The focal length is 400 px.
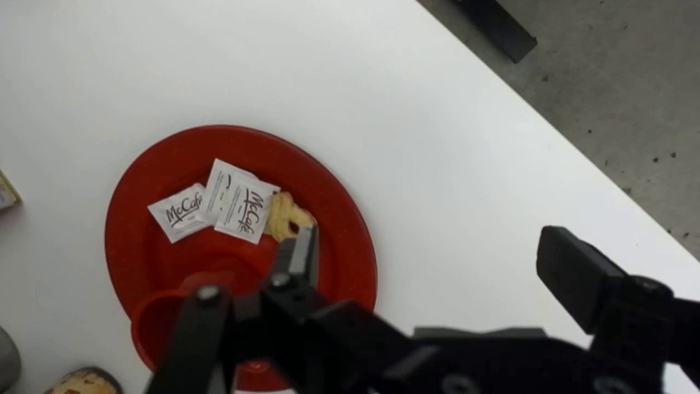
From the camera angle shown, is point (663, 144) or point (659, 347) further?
point (663, 144)

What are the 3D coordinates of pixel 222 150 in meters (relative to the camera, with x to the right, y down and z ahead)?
(-0.113, -0.042, 0.355)

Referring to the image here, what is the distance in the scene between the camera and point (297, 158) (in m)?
0.34

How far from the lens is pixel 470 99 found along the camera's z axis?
31.8 cm

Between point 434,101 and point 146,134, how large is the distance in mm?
266

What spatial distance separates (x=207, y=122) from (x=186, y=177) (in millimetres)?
55

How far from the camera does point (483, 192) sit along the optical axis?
0.33 m

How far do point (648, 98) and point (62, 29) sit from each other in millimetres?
1282

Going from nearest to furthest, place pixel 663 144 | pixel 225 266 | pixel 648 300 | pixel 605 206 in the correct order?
pixel 648 300 < pixel 605 206 < pixel 225 266 < pixel 663 144

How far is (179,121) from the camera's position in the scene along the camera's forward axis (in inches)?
14.53

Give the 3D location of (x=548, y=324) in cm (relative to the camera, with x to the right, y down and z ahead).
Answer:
(17.1, 11.0, 34.9)

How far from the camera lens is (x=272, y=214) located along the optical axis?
0.36 meters

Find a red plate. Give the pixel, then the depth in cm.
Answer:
(344, 230), 35.2 cm

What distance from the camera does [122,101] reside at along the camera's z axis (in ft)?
1.23

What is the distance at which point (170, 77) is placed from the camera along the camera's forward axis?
0.36 metres

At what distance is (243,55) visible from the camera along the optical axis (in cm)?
34.5

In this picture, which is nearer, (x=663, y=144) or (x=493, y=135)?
(x=493, y=135)

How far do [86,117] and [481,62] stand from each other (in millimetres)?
364
